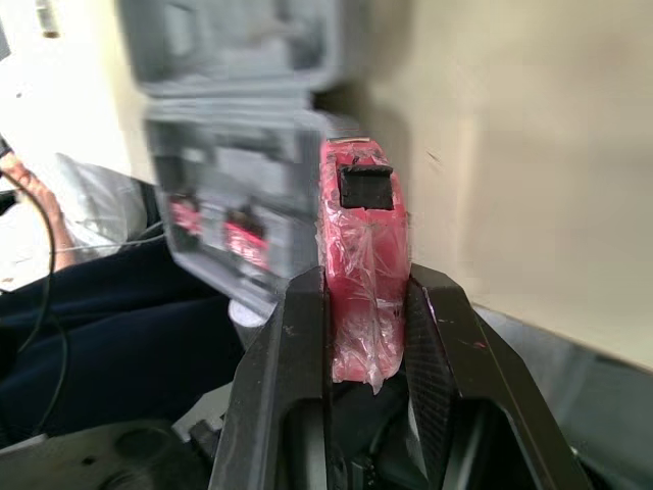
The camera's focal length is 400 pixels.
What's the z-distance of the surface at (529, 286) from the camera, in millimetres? 129
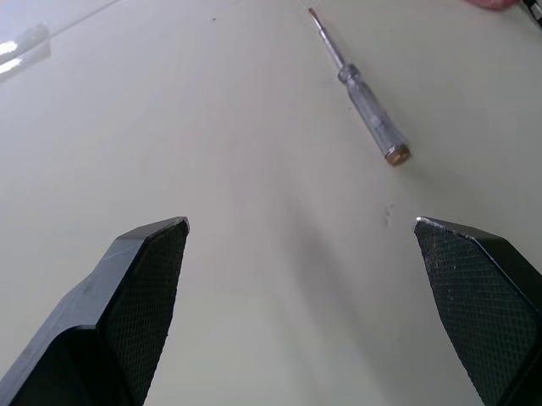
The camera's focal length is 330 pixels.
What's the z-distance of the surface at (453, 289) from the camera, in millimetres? 81
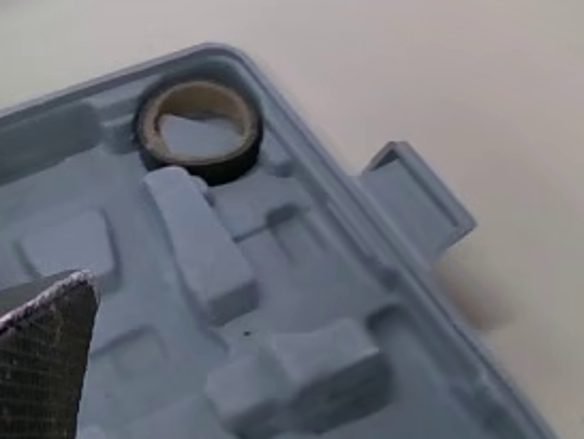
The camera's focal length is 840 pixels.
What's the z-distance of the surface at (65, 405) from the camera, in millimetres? 91
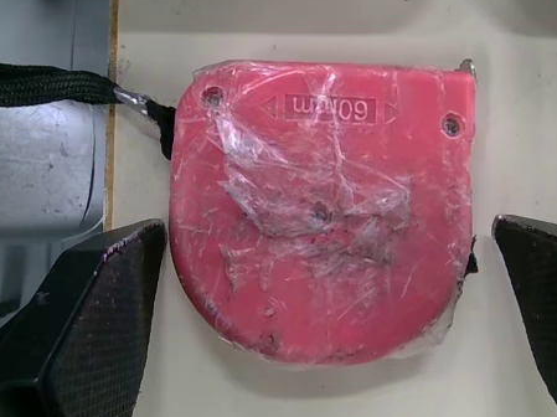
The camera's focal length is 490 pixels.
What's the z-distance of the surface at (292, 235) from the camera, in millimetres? 86
